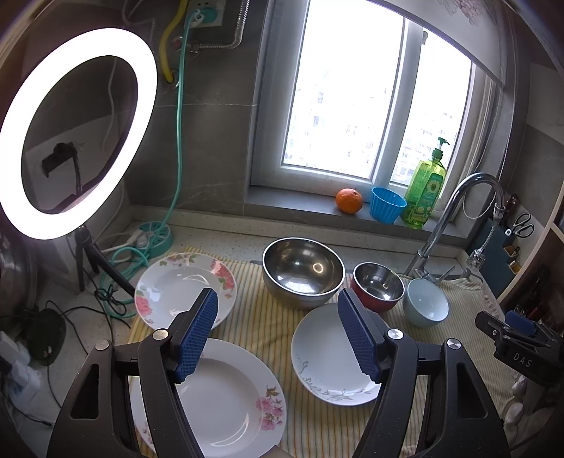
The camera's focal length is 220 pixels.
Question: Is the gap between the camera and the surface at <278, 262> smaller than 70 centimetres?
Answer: Yep.

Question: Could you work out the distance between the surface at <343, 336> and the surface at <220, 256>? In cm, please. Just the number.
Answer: 31.0

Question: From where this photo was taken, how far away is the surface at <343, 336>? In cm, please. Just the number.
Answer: 32.5

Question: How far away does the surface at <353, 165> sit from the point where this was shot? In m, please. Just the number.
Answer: 0.615

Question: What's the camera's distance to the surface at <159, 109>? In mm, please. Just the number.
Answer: 384

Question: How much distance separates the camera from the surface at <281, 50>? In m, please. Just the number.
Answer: 0.402

